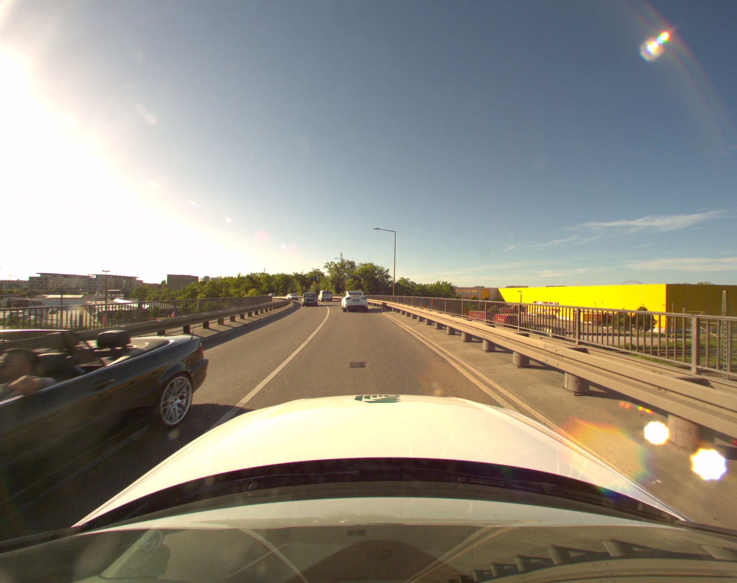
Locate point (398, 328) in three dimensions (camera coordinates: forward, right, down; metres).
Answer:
(11.17, 1.01, 1.54)

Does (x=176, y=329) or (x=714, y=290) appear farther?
(x=714, y=290)

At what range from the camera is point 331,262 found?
2843 inches

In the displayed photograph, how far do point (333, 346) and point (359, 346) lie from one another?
76 cm

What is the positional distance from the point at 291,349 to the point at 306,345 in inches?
25.2

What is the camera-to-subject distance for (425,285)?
7026 cm

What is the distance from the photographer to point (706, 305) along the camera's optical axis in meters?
76.0

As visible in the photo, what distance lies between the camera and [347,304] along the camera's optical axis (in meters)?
20.3

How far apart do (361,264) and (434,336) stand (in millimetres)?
63621

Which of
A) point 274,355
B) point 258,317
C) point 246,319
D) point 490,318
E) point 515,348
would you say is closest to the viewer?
point 515,348

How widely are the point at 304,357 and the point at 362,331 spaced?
13.8 feet

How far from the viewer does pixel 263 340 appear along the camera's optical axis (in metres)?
9.19

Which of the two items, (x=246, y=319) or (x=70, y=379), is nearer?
(x=70, y=379)

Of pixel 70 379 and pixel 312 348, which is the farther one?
pixel 312 348

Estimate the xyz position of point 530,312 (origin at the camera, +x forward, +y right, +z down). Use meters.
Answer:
(9.25, 5.25, 0.73)

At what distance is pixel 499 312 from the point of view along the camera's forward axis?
11.3 meters

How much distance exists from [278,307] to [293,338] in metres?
17.5

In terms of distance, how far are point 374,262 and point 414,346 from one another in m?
55.3

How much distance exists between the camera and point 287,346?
7.99 meters

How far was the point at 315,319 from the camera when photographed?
1575 centimetres

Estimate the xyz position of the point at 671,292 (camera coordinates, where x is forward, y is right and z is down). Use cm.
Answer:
(7561, 8159, 64)

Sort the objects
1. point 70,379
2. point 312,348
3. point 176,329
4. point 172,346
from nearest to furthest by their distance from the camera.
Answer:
point 70,379 < point 172,346 < point 176,329 < point 312,348

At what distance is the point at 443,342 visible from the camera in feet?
25.6
